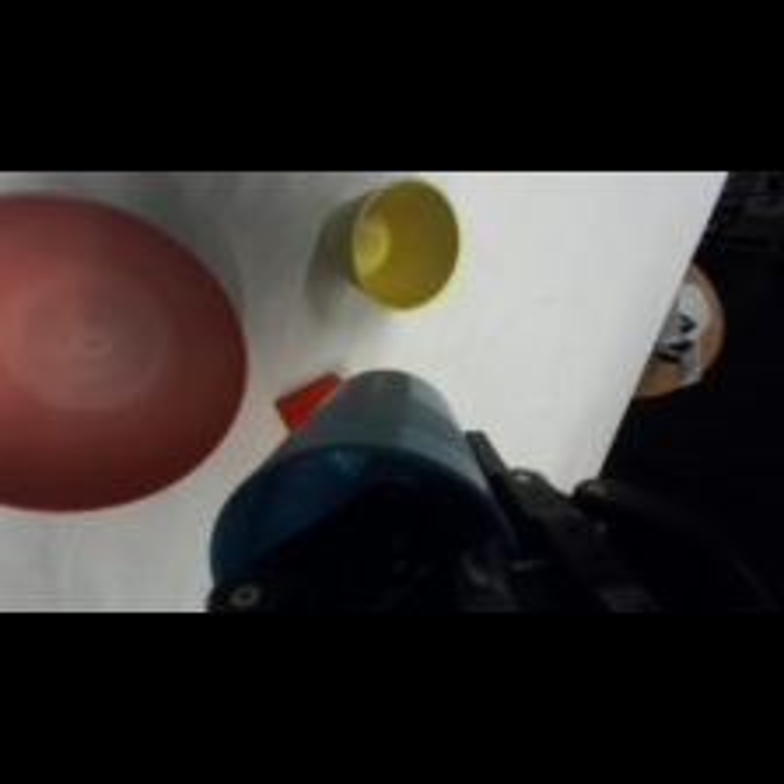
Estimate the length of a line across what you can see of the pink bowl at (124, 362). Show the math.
True size ≈ 16.4 cm
Opposite edges: (124, 215), (124, 502)
Size in pixels = 502 − 215 = 287 px
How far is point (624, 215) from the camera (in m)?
0.46
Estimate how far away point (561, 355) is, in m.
0.49
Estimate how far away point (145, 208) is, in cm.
26.2
